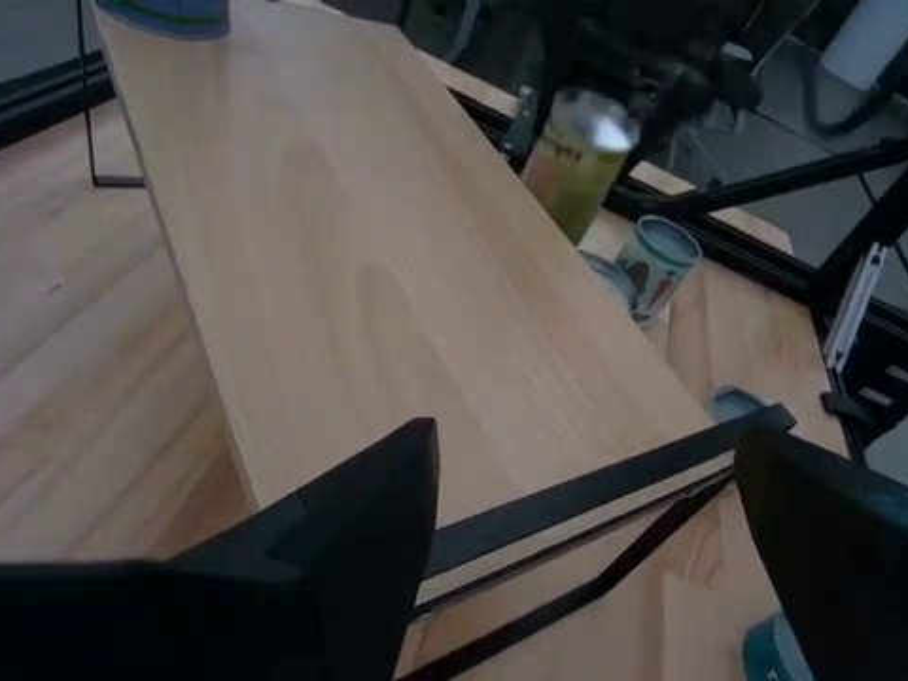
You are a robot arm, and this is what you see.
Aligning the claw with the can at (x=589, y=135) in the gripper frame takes 0.019m right and 0.049m up.
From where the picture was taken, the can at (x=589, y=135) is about 0.388m away.
